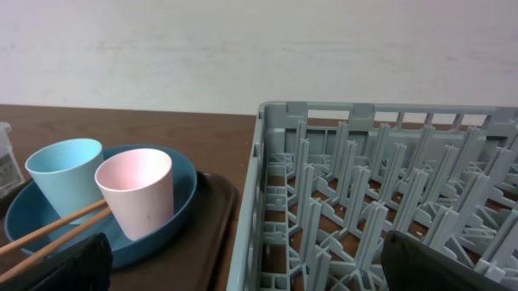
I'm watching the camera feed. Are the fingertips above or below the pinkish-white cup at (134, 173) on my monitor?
below
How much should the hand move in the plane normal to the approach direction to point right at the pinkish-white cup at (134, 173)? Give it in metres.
left: 0.119; down: 0.078
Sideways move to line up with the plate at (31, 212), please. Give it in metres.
left: 0.232
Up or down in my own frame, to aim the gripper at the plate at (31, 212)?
down
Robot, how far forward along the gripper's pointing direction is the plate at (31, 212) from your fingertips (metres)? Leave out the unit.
0.178
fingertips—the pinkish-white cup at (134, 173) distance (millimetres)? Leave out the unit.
247
